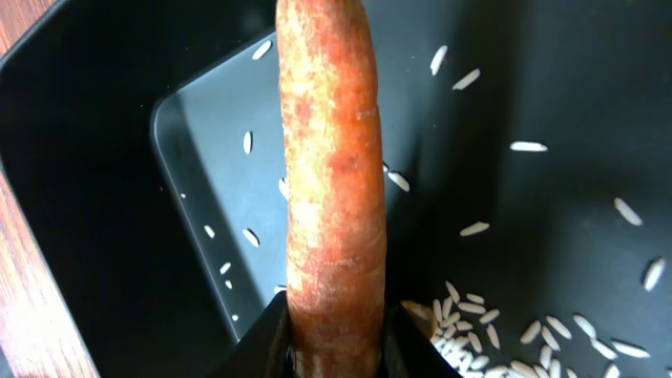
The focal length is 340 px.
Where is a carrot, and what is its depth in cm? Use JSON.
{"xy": [335, 180], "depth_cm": 6.7}
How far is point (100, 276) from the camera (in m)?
0.105
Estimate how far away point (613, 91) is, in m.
0.070
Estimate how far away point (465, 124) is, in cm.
8.3
